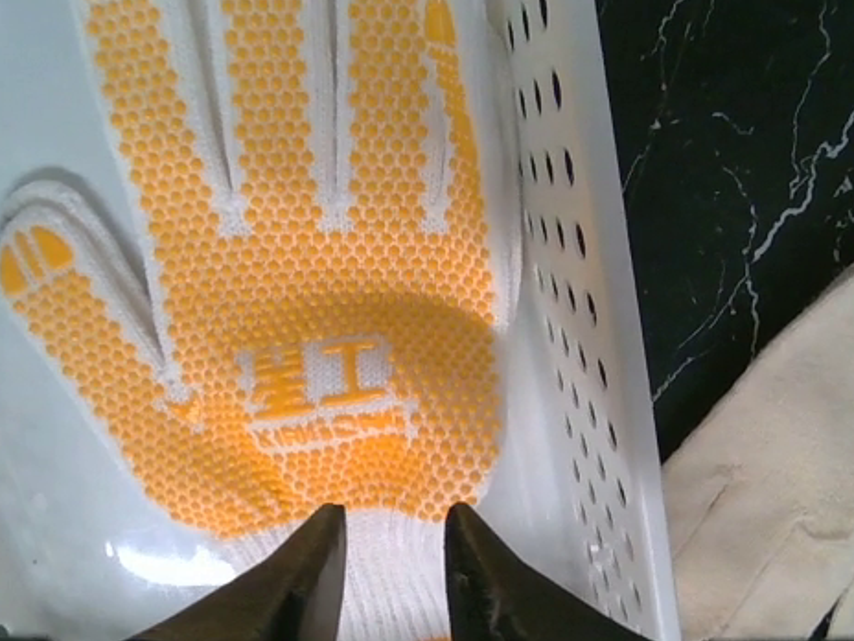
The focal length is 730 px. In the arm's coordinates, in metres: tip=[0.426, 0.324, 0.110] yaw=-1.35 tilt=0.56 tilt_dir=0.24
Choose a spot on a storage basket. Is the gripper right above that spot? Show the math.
Storage basket: pixel (593, 343)
Going straight down, the gripper lands at: (401, 433)
Offset right in the image ≈ 0.043 m
Offset up in the image ≈ 0.033 m
Image right, in the arm's axes = (cos(yaw), sin(yaw)) = (cos(-1.35), sin(-1.35)) = (0.219, -0.976)
Image up, in the arm's axes = (-sin(yaw), cos(yaw)) = (0.976, 0.219)
Move = offset right · image right + offset up · image up = 0.043 · (0.219, -0.976) + 0.033 · (0.976, 0.219) = (0.042, -0.035) m
New position = tip + move = (0.426, 0.324) + (0.042, -0.035) = (0.468, 0.289) m
Distance to move = √(0.042² + (-0.035)²) = 0.055 m
Lined up (within 0.02 m)? 0.055 ≥ 0.02, so no
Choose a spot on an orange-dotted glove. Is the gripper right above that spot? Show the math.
Orange-dotted glove: pixel (297, 325)
Going straight down, the gripper lands at: (401, 433)
Offset right in the image ≈ -0.029 m
Offset up in the image ≈ 0.029 m
Image right, in the arm's axes = (cos(yaw), sin(yaw)) = (cos(-1.35), sin(-1.35)) = (0.219, -0.976)
Image up, in the arm's axes = (-sin(yaw), cos(yaw)) = (0.976, 0.219)
Move = offset right · image right + offset up · image up = -0.029 · (0.219, -0.976) + 0.029 · (0.976, 0.219) = (0.022, 0.035) m
New position = tip + move = (0.426, 0.324) + (0.022, 0.035) = (0.448, 0.359) m
Distance to move = √(0.022² + 0.035²) = 0.041 m
Lined up (within 0.02 m)? 0.041 ≥ 0.02, so no
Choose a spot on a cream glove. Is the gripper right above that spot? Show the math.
Cream glove: pixel (812, 454)
Going straight down, the gripper lands at: (401, 433)
Offset right in the image ≈ 0.133 m
Offset up in the image ≈ -0.014 m
Image right, in the arm's axes = (cos(yaw), sin(yaw)) = (cos(-1.35), sin(-1.35)) = (0.219, -0.976)
Image up, in the arm's axes = (-sin(yaw), cos(yaw)) = (0.976, 0.219)
Move = offset right · image right + offset up · image up = 0.133 · (0.219, -0.976) + (-0.014) · (0.976, 0.219) = (0.015, -0.133) m
New position = tip + move = (0.426, 0.324) + (0.015, -0.133) = (0.441, 0.191) m
Distance to move = √(0.015² + (-0.133)²) = 0.134 m
Lined up (within 0.02 m)? 0.134 ≥ 0.02, so no
